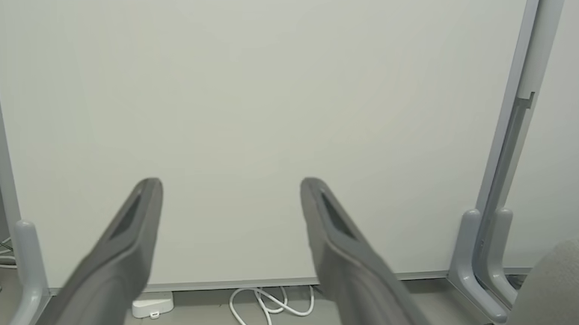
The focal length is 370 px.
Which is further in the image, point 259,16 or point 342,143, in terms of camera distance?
point 342,143

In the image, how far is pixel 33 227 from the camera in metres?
0.690

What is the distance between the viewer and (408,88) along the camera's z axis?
29.35 inches

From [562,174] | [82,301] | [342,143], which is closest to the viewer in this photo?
[82,301]

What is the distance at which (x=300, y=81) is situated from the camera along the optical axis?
27.43 inches

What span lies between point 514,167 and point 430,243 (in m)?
0.244

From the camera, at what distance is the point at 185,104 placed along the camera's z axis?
26.31 inches

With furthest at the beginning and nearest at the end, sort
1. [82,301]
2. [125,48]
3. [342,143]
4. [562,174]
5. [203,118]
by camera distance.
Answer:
[562,174] > [342,143] > [203,118] > [125,48] > [82,301]

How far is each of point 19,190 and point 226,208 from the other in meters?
0.413

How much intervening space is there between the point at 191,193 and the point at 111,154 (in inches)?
6.89

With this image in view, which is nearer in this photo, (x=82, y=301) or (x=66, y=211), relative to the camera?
(x=82, y=301)

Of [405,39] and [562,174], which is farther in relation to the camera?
[562,174]

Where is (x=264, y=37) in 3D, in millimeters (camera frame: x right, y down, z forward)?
(-44, -224, 656)

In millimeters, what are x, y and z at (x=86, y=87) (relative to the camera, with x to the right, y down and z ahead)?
(-363, -137, 622)

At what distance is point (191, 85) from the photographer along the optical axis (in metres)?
0.659

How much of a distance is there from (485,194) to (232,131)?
58.6 centimetres

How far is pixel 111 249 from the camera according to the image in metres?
0.074

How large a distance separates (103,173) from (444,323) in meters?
0.811

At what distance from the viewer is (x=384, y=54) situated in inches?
28.01

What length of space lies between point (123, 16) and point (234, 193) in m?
0.390

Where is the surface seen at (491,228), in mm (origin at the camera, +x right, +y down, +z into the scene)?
(468, 153, 909)

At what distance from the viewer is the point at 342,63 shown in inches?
27.63

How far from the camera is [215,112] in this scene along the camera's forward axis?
685 mm
